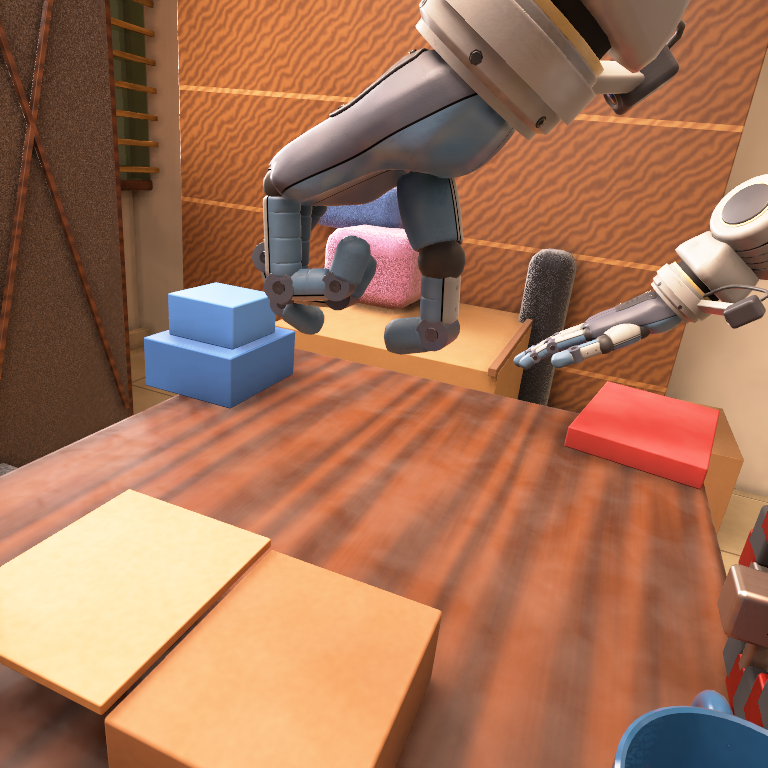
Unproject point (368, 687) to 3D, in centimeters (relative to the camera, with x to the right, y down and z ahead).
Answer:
(-0.7, 14.0, 27.0)

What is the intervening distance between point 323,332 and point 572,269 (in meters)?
0.790

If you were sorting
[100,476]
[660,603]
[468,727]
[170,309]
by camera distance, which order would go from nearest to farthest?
[468,727] → [660,603] → [100,476] → [170,309]

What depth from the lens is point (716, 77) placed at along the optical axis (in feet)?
5.193

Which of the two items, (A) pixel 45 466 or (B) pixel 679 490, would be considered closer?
(A) pixel 45 466

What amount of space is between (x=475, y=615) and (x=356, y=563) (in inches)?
3.65

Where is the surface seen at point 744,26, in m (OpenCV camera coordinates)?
(0.943, -0.936, 1.529)

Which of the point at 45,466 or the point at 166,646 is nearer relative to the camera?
the point at 166,646

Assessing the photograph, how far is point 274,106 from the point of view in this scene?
207.4 centimetres

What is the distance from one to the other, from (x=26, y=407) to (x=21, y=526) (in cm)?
133.5

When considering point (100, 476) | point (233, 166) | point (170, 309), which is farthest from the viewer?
point (233, 166)

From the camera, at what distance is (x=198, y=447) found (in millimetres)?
566

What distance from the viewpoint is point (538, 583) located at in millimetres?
428

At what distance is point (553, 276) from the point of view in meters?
1.760

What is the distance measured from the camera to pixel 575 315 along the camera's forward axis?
6.249 ft

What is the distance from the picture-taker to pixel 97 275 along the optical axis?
1690 mm

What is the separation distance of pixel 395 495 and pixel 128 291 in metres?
2.923

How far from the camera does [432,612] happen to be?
0.319 m

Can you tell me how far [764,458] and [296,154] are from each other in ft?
8.234

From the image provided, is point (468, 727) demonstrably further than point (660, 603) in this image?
No

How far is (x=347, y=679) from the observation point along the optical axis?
27.3cm

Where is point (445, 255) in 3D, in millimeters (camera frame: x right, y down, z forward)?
(24, -49, 224)

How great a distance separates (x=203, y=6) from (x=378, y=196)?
2294mm
